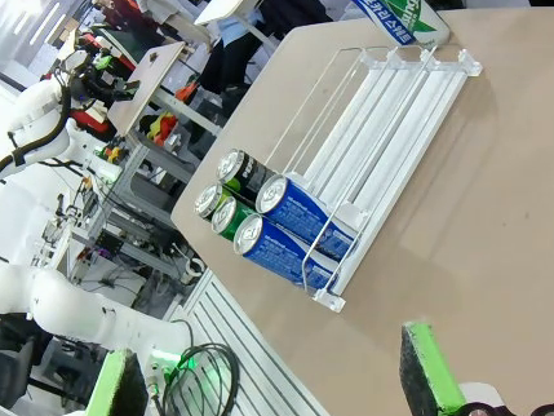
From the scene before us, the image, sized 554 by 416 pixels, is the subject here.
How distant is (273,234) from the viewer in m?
0.521

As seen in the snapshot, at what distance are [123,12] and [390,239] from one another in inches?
135.50

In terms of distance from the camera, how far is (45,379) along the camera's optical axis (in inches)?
144.67

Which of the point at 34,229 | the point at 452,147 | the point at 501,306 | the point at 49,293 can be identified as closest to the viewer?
the point at 501,306

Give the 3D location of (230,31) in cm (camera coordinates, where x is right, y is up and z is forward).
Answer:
(-28.5, 105.6, 268.7)

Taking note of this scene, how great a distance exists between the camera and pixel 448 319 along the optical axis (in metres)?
0.456

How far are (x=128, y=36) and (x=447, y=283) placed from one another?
3.503 metres

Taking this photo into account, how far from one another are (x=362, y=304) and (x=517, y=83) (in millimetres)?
340

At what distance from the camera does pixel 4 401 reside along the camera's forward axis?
3.206 meters

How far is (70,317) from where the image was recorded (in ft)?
3.198

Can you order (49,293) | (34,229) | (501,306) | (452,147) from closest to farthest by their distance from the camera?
(501,306), (452,147), (49,293), (34,229)

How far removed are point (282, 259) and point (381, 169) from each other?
0.183 m

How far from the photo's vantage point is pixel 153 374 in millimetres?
1122

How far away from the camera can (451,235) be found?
50.4 cm

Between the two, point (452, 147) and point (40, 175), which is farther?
point (40, 175)

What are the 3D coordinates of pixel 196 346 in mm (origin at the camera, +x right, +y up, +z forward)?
(-193, -330, 1082)

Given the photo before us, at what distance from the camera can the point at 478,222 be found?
1.576ft

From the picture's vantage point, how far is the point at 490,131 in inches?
20.75

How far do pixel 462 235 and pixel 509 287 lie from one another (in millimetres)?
92

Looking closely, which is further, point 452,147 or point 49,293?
point 49,293

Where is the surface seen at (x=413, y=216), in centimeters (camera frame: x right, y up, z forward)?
(16.9, -1.0, 56.6)

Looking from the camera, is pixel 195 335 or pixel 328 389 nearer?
pixel 328 389

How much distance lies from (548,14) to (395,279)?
0.408 meters
